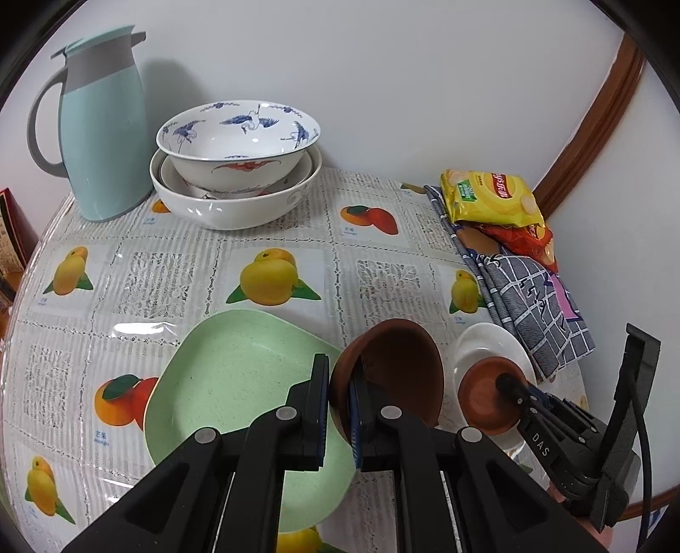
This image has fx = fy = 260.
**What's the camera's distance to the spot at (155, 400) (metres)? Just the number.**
0.131

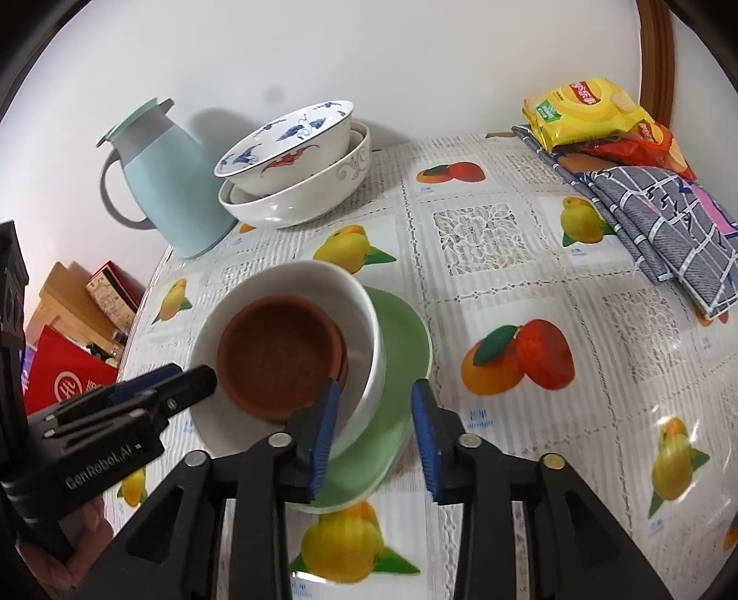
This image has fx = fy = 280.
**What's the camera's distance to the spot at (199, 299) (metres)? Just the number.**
0.292

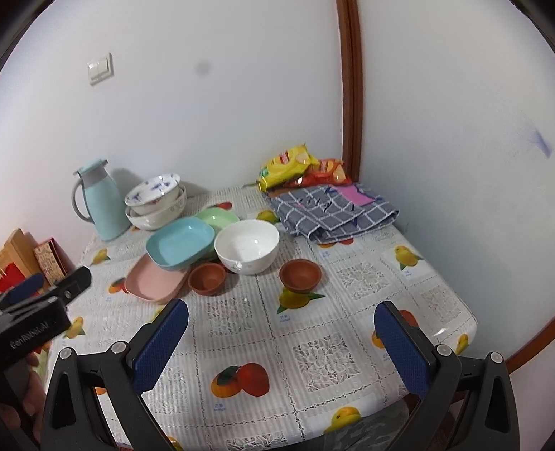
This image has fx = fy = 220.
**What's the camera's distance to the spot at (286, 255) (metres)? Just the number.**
0.444

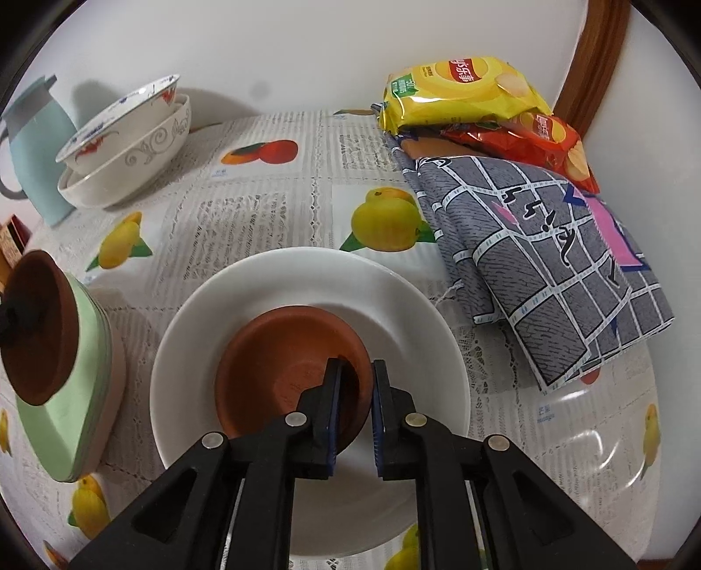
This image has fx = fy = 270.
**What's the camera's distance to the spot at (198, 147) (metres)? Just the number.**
0.257

